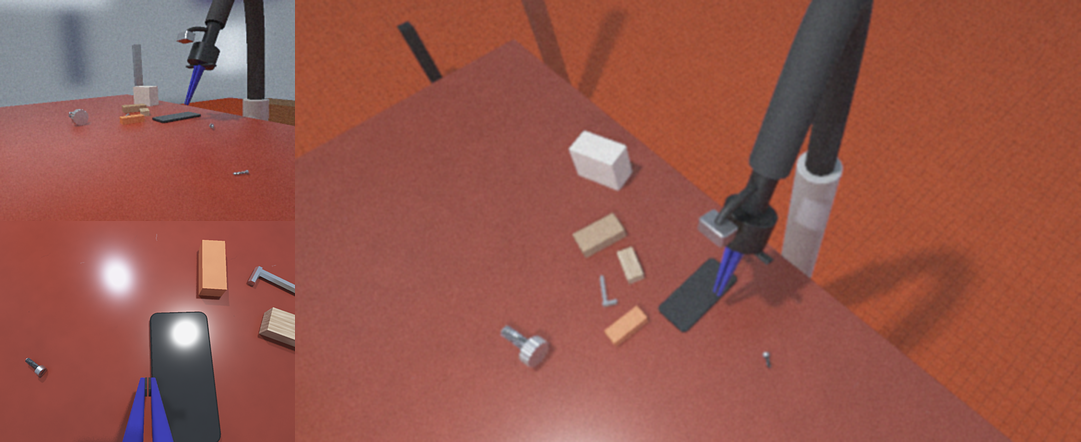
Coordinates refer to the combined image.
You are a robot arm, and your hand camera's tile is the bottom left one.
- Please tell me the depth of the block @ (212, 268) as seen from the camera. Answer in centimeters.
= 23.0
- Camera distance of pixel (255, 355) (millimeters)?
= 219
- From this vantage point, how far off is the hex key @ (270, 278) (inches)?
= 9.4
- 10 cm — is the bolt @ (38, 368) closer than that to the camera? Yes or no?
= no
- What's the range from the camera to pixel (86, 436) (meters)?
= 0.199
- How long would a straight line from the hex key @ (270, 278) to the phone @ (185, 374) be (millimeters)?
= 166
